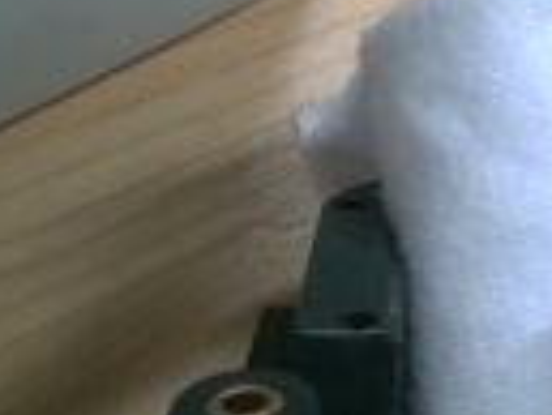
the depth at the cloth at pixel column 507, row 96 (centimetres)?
about 8.6 centimeters
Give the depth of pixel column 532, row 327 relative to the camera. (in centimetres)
about 8.5 centimeters
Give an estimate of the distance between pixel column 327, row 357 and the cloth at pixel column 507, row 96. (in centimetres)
about 3.0 centimeters
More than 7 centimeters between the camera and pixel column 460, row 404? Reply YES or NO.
YES
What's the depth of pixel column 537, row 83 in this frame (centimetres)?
about 8.5 centimeters
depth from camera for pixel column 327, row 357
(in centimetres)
about 7.8 centimeters
